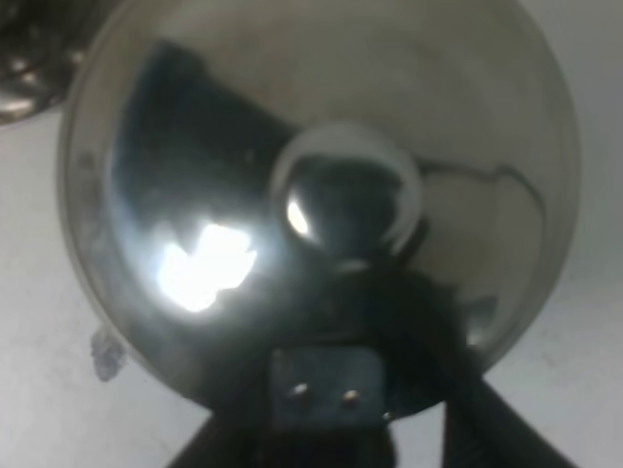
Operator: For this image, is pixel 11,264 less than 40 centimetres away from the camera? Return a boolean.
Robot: true
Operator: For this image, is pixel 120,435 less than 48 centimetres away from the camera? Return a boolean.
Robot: true
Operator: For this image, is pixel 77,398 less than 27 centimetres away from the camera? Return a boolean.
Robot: true
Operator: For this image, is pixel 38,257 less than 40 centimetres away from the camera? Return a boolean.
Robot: true
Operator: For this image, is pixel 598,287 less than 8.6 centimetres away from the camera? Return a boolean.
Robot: false
